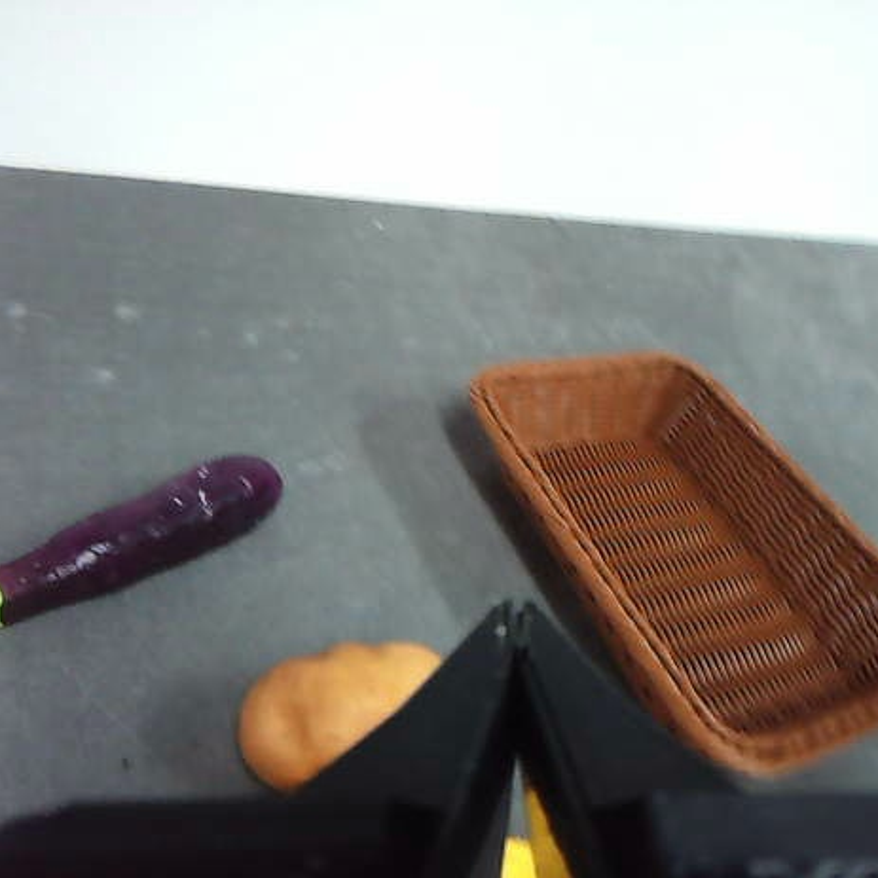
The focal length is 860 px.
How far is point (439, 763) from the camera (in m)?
0.084
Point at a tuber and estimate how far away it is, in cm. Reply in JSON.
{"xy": [330, 704], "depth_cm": 34.9}
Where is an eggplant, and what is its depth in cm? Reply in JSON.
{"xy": [131, 537], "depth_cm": 41.3}
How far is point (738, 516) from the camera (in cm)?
57.7
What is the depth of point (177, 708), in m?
0.389
